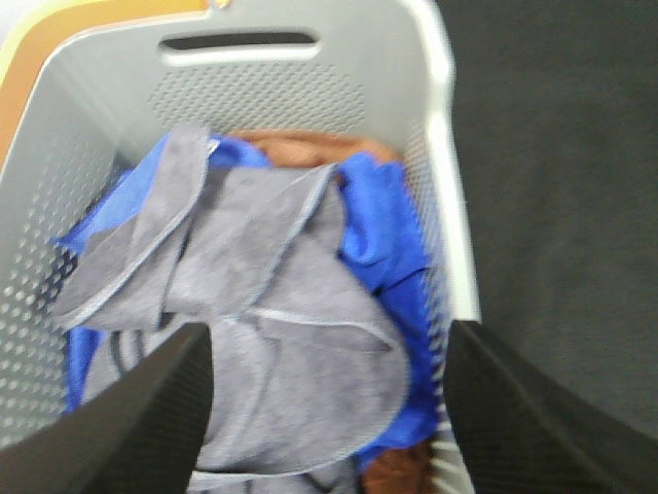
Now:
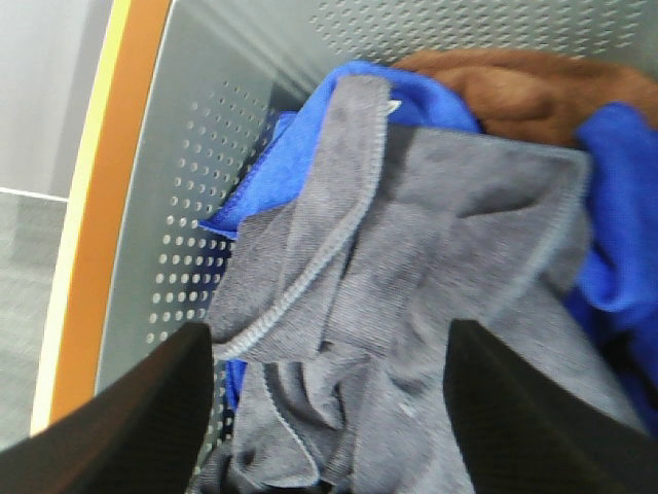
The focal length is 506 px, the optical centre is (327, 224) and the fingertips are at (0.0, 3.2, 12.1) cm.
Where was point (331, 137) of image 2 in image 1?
[168, 165]
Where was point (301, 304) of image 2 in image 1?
[144, 278]
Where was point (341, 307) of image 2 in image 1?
[178, 280]
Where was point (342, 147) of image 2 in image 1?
[176, 170]
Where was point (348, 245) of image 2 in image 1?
[182, 236]
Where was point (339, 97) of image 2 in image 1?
[173, 137]
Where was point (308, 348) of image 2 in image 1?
[150, 313]
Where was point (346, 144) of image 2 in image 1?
[179, 167]
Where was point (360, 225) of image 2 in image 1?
[192, 224]
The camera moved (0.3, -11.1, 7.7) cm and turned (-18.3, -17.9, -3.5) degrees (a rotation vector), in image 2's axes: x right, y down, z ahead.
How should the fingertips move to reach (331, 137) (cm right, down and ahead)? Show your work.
Same point in image 1: (168, 165)
Lens distortion: small
Corrected for the turn = (168, 165) rotated by (18.3, 17.9, 3.5) degrees = (334, -11)
Shift in y = -11 − 137 = -148 px
Pixels from centre = -11 − 224 = -235 px
Depth = (focal length × move down − pixels from centre × move ahead) ÷ shift = (506 × (-11.1) − (-235) × 7.7) ÷ (-148) = (-5616.6 − (-1809.5)) ÷ (-148) = -3807.1 ÷ (-148) = 25.7 cm
Right of the camera = (x − centre x) × depth ÷ focal length = (331 − 327) × 25.7 ÷ 506 = 0.2 cm
Down from the camera = (y − centre y) × depth ÷ focal length = (137 − 224) × 25.7 ÷ 506 = -4.4 cm
Offset = (right, down, depth) − fingertips = (0.2, -4.4, 25.7) − (0.0, 3.2, 12.1) = (0.2, -7.6, 13.6) cm
Between the fingers? no
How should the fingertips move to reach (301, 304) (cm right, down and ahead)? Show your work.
Same point in image 1: (144, 278)
Lens distortion: small
Corrected for the turn = (144, 278) rotated by (18.3, 17.9, 3.5) degrees = (311, 109)
Shift in y = 109 − 304 = -195 px
Pixels from centre = 109 − 224 = -115 px
Depth = (focal length × move down − pixels from centre × move ahead) ÷ shift = (506 × (-11.1) − (-115) × 7.7) ÷ (-195) = (-5616.6 − (-885.5)) ÷ (-195) = -4731.1 ÷ (-195) = 24.3 cm
Right of the camera = (x − centre x) × depth ÷ focal length = (301 − 327) × 24.3 ÷ 506 = -1.2 cm
Down from the camera = (y − centre y) × depth ÷ focal length = (304 − 224) × 24.3 ÷ 506 = 3.8 cm
Offset = (right, down, depth) − fingertips = (-1.2, 3.8, 24.3) − (0.0, 3.2, 12.1) = (-1.2, 0.6, 12.2) cm
Between the fingers? no
